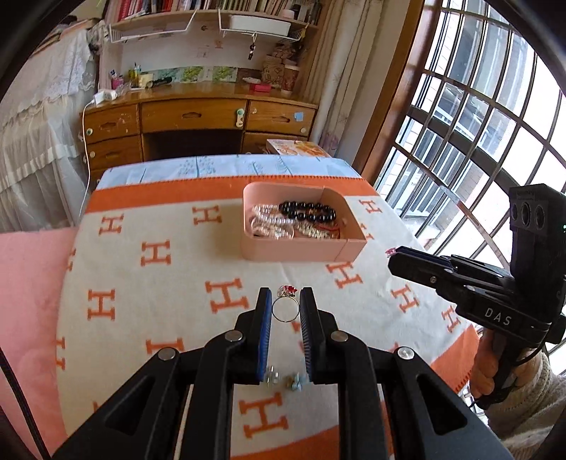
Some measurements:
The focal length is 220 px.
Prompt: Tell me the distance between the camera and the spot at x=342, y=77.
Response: 31.4 in

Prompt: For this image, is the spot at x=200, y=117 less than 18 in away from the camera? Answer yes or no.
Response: No

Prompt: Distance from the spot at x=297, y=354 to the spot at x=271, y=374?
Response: 1.5 in

